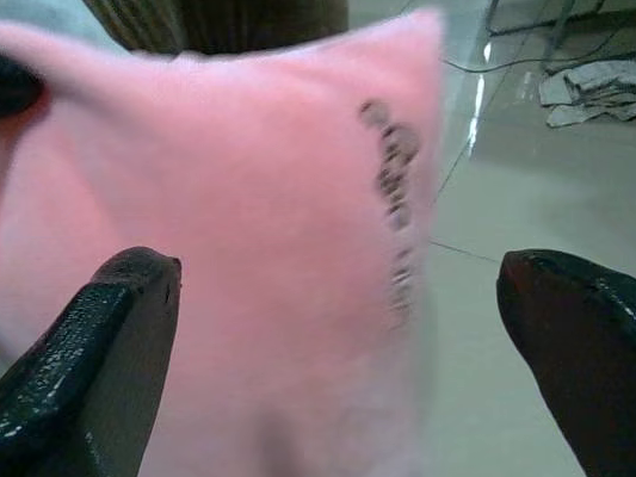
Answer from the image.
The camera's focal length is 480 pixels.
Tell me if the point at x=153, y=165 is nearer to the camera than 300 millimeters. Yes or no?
Yes
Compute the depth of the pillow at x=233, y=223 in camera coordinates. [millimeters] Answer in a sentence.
Seen from the camera, the pillow at x=233, y=223 lies at a depth of 194 millimeters.
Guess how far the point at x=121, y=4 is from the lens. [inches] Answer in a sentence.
The depth of the point at x=121, y=4 is 32.4 inches.
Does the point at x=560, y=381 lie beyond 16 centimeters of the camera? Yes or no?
No
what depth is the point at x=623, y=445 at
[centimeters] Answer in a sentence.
The camera sees the point at x=623, y=445 at a depth of 7.1 centimeters.
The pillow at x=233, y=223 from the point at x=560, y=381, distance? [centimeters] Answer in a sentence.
The segment joining the pillow at x=233, y=223 and the point at x=560, y=381 has a length of 13.7 centimeters.
